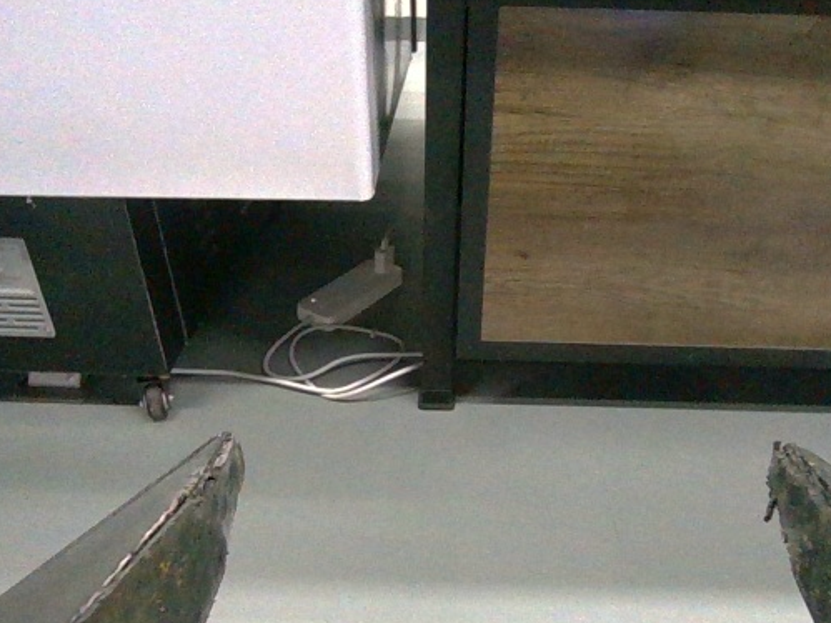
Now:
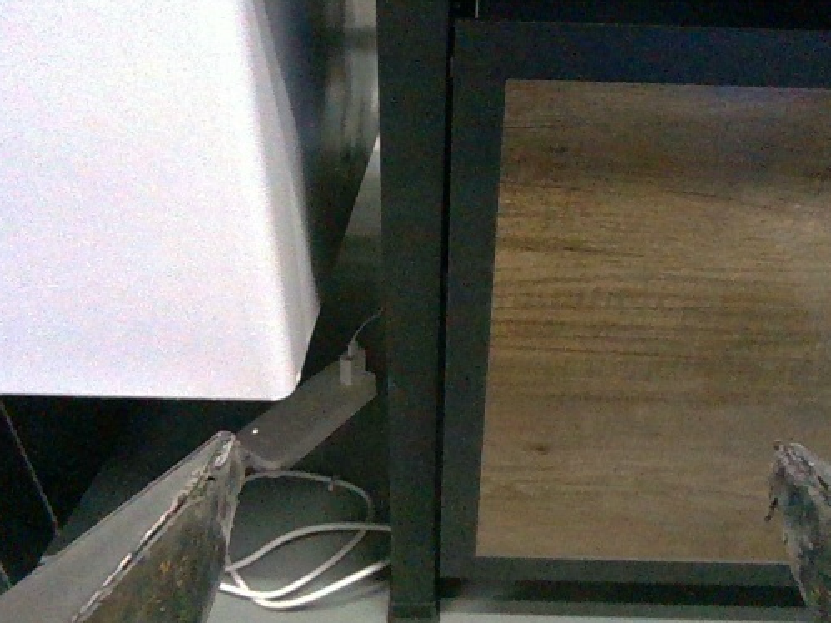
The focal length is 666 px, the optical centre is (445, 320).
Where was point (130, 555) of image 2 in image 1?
on the gripper
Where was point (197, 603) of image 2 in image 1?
on the gripper
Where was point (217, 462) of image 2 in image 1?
on the gripper
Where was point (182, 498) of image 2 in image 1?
on the gripper
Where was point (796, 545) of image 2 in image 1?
on the gripper
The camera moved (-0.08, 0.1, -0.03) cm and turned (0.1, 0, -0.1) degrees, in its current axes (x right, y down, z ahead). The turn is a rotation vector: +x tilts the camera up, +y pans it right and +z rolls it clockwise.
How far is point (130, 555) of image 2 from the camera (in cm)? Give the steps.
Same point in image 1: it moves with the camera, so can't triangulate
Depth ≈ 7.1 cm
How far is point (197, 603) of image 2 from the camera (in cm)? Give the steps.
Same point in image 1: it moves with the camera, so can't triangulate
Depth ≈ 8.6 cm
